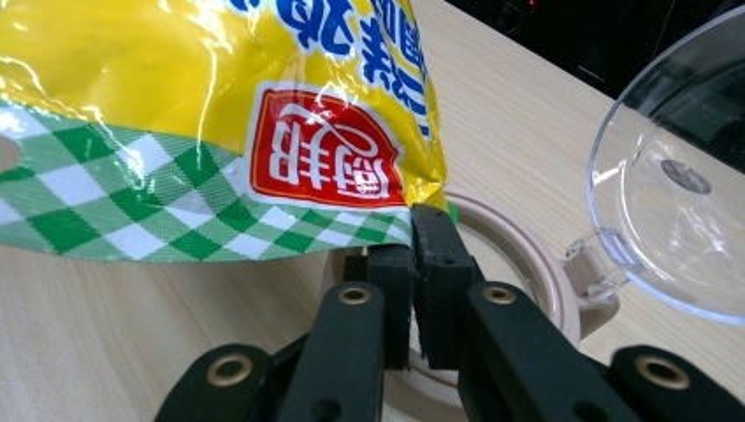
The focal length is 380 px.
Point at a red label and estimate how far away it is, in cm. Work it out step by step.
Location: (324, 152)
Endpoints: (324, 203), (333, 98)
Apparent size = sqrt((333 - 324)^2 + (203 - 98)^2) = 105 px
Actual size ≈ 2.4 cm
Depth = focal length * actual size / apparent size = 380 * 2.4 / 105 = 8.7 cm
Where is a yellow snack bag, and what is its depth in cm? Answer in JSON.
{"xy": [218, 123], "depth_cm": 7.1}
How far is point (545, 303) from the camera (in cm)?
12.0
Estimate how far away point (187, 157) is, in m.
0.067
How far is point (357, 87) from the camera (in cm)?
8.9
